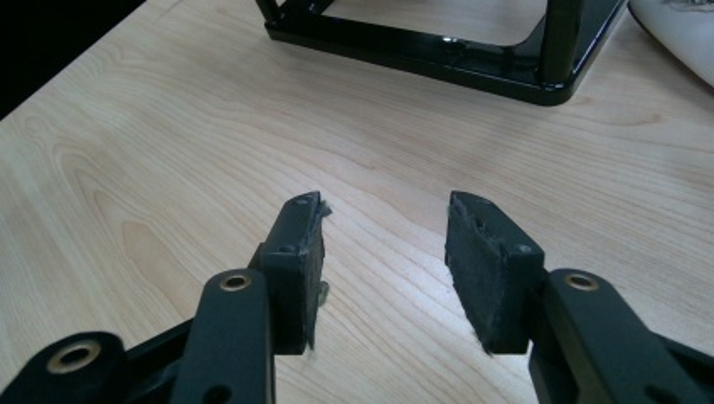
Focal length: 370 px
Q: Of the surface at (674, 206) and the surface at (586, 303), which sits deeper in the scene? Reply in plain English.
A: Looking at the surface at (674, 206) and the surface at (586, 303), the one further back is the surface at (674, 206).
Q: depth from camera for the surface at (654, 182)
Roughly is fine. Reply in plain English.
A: Along the camera's viewing axis, the surface at (654, 182) is 17cm out.
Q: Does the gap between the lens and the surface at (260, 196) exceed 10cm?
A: yes
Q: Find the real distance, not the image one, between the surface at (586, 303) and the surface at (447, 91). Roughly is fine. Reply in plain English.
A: The real-world distance between the surface at (586, 303) and the surface at (447, 91) is approximately 20cm.
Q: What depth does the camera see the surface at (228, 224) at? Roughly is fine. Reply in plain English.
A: From the lens, the surface at (228, 224) is about 24cm away.
